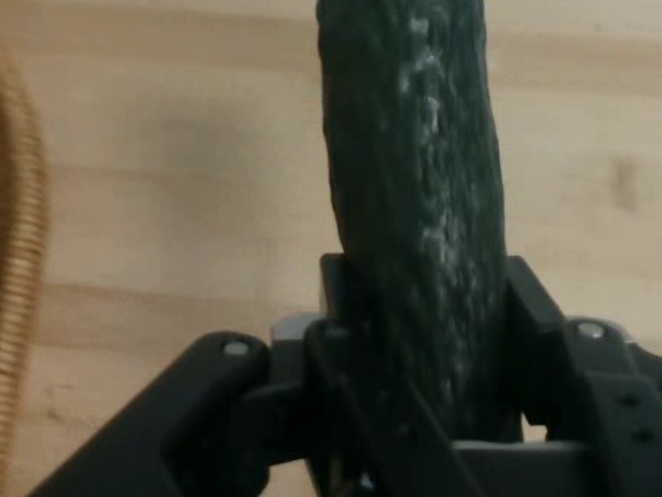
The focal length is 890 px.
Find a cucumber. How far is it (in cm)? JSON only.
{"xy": [411, 136], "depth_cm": 15.1}
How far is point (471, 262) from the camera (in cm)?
15.2
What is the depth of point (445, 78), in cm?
15.5
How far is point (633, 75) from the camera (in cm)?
35.5
